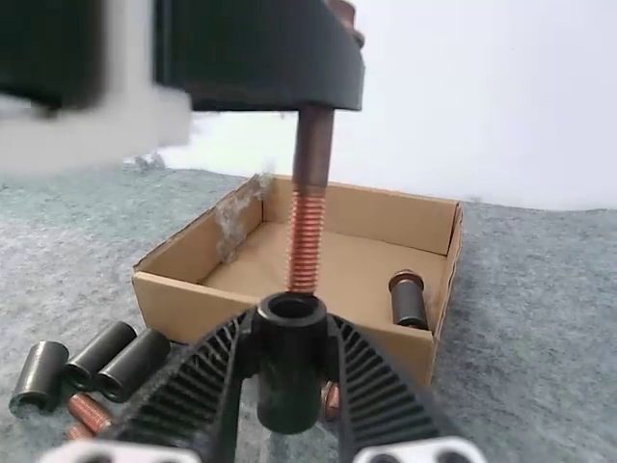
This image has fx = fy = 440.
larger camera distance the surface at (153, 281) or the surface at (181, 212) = surface at (181, 212)
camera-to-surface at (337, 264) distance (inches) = 13.0
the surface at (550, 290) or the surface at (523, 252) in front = surface at (550, 290)
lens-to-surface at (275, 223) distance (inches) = 15.3
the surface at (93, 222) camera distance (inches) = 16.1
